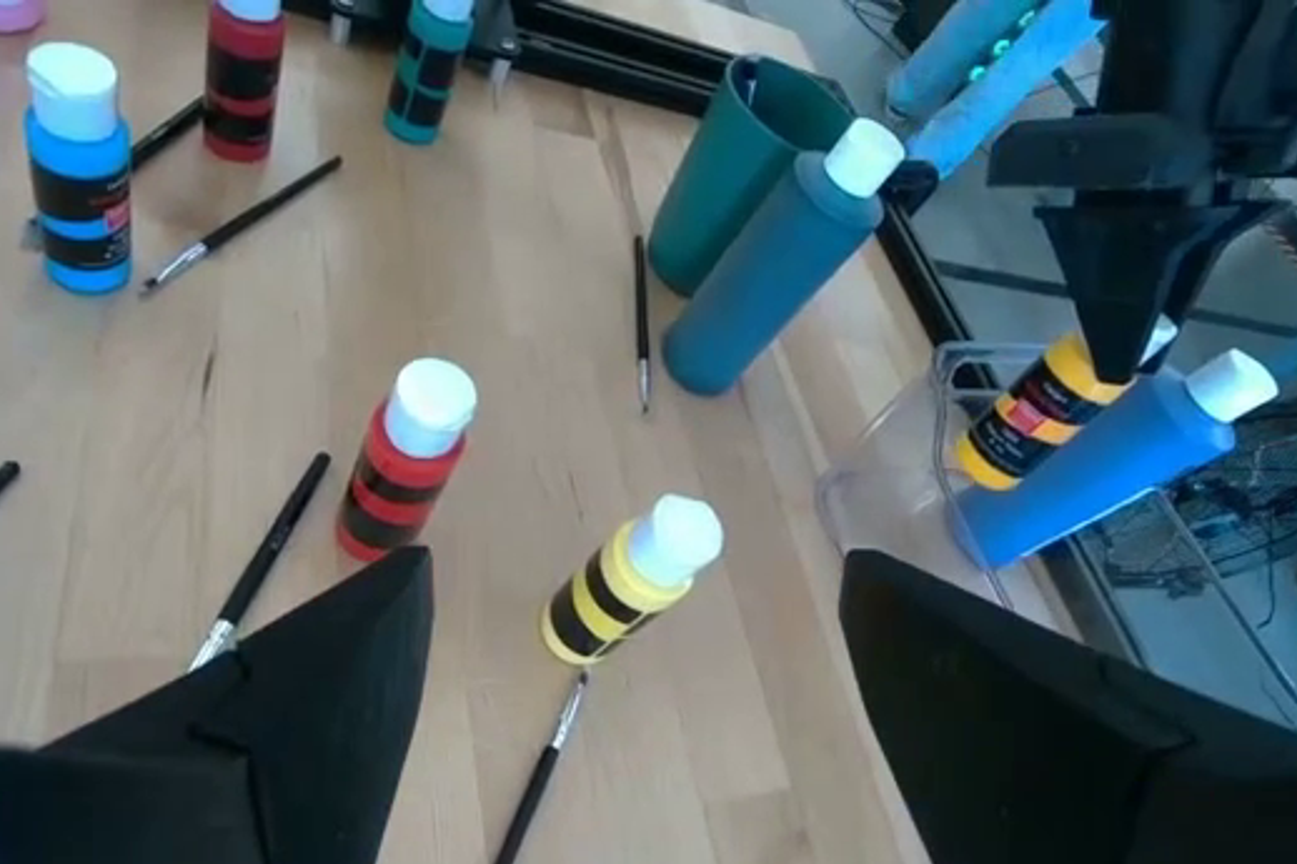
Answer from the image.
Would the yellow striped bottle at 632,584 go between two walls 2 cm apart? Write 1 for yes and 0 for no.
0
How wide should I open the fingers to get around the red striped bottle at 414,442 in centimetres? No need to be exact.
3 cm
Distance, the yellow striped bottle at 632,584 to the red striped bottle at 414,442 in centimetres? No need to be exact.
9 cm
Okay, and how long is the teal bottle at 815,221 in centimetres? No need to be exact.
16 cm
